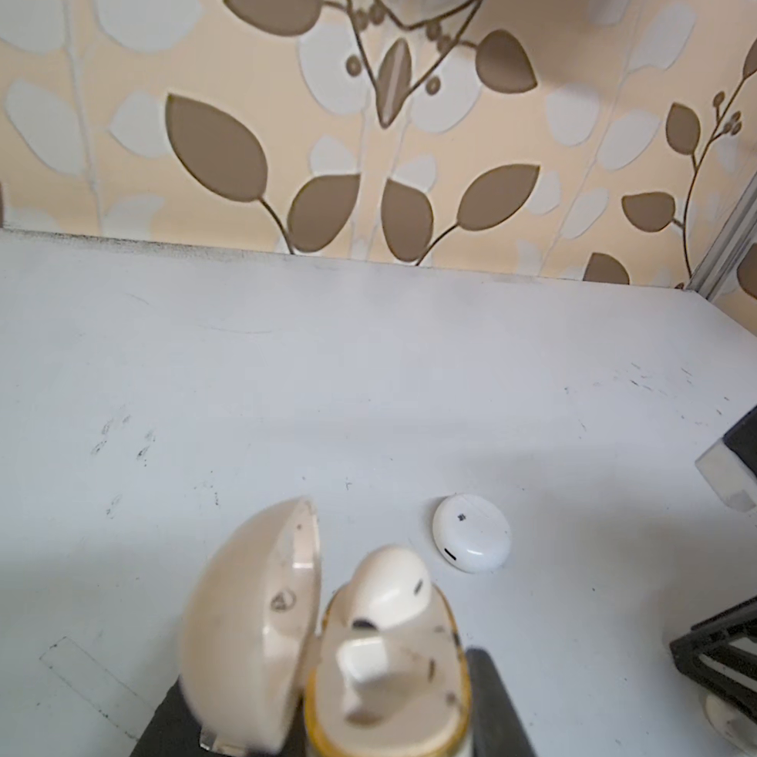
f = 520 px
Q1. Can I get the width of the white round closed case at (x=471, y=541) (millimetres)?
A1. ~49 mm.

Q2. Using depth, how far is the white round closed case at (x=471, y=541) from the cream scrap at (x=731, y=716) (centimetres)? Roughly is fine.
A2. ~16 cm.

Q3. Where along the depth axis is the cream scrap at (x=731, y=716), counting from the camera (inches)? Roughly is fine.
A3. ~11 in.

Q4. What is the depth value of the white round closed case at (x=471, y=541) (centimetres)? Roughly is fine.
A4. ~30 cm.

